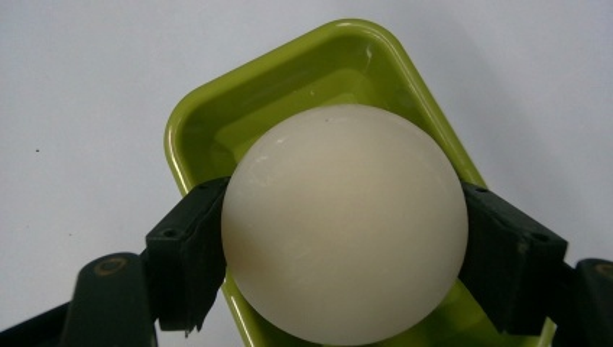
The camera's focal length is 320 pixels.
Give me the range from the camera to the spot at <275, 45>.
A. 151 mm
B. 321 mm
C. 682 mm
A
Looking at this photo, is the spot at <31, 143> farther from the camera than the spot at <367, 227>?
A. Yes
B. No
A
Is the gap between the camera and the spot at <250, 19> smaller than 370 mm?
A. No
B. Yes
B
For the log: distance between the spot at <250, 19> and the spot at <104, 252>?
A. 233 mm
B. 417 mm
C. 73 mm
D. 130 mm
D
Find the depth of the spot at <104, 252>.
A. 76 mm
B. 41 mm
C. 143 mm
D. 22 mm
C
